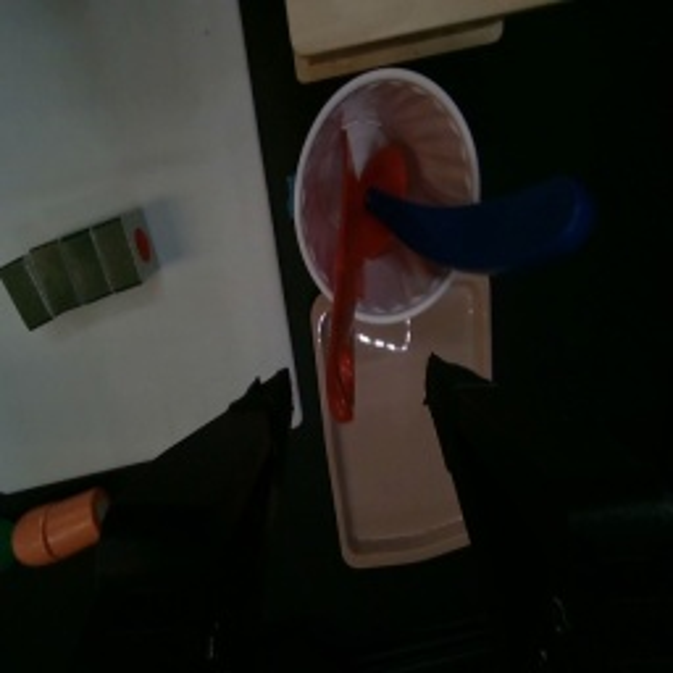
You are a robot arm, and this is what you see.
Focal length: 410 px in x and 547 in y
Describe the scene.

A dimly lit dark surface is seen from above, with the black gripper fingers at the bottom. A white cup with a red utensil and a blue-handled one sits by a pinkish tray, with a pale wooden item above. On the left, a green segmented object rests on a white board, and an orange object lies below it.

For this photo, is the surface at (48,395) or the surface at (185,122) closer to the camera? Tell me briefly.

The surface at (185,122), I think.

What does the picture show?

A gripper's view of a dark tabletop with a white cup of colorful utensils, a pinkish tray, a white board and a few toy-like objects.

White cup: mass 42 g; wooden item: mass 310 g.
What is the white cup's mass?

The white cup's mass is 42 g.

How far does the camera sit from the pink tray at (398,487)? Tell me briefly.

37.3cm from the camera.

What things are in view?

There is a white cup holding a red utensil and a blue-handled one, a pinkish tray, a green segmented block-like object on a white board, an orange object, and a light wooden item.

